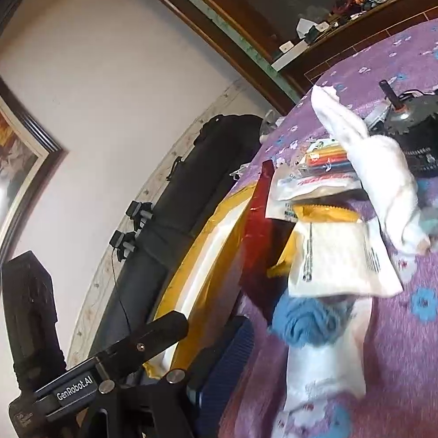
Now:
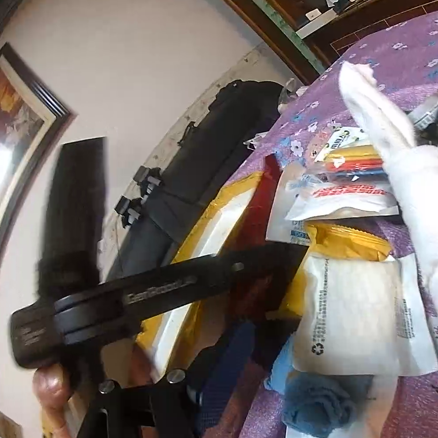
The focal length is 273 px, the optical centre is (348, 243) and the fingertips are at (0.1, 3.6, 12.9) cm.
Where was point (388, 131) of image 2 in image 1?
[348, 130]
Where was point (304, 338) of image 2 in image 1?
[297, 272]
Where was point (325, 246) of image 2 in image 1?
[309, 217]
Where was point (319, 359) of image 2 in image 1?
[309, 285]
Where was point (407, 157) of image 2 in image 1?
[361, 144]
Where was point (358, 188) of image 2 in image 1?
[331, 176]
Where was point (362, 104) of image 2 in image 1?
[328, 114]
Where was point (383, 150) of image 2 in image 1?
[345, 143]
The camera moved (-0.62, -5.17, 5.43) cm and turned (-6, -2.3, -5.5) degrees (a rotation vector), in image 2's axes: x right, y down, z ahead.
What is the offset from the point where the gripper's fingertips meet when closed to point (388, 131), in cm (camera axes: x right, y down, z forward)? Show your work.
Match in image 1: (348, 130)
Lens distortion: too large to triangulate
Depth by eye ≈ 16.1 cm
Right of the camera ≈ 2.5 cm
Down from the camera ≈ -7.1 cm
Offset = (right, down, depth) − fingertips = (2.5, -7.1, 16.1) − (0.1, 3.6, 12.9) = (2.4, -10.7, 3.2) cm
Between the fingers? no
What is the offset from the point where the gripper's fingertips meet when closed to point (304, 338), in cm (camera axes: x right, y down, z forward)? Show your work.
Match in image 1: (297, 272)
Lens distortion: small
Without the rotation = (297, 272) rotated by (6, 2.3, 5.5) degrees = (307, 239)
Disparity in y = 239 − 338 = -99 px
Pixels from centre = 239 − 243 = -4 px
Depth = (focal length × move down − pixels from centre × move ahead) ÷ disparity = (273 × (-5.17) − (-4) × 5.43) ÷ (-99) = (-1411.41 − (-21.72)) ÷ (-99) = -1389.69 ÷ (-99) = 14.0 cm
Right of the camera ≈ -2.4 cm
Down from the camera ≈ 5.1 cm
Offset = (right, down, depth) − fingertips = (-2.4, 5.1, 14.0) − (0.1, 3.6, 12.9) = (-2.5, 1.5, 1.1) cm
Between the fingers? maybe
